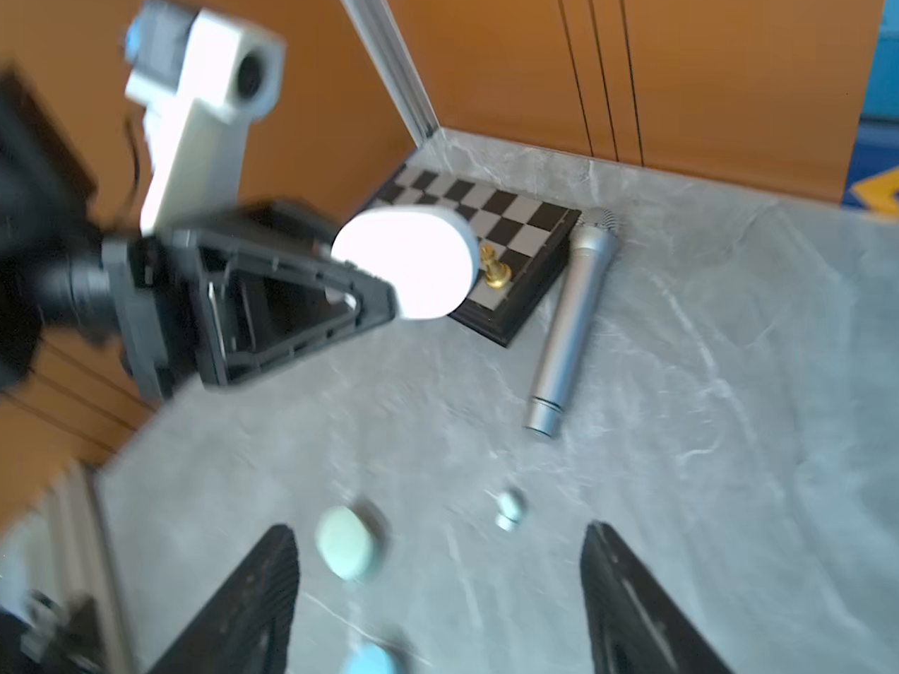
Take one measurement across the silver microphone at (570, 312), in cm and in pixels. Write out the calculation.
Physical size: about 22.9 cm
Opposite edges: (531, 429), (605, 210)
Size in pixels = sqrt((605 - 531)^2 + (429 - 210)^2) = 231 px
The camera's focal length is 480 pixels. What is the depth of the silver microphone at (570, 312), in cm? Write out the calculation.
Depth = focal length * physical size / size in pixels = 480 * 22.9 / 231 = 47.6 cm
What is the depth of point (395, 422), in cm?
48.8
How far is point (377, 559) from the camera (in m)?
0.410
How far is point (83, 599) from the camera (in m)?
0.502
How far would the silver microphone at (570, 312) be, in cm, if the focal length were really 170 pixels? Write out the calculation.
Depth = focal length * physical size / size in pixels = 170 * 22.9 / 231 = 16.9 cm
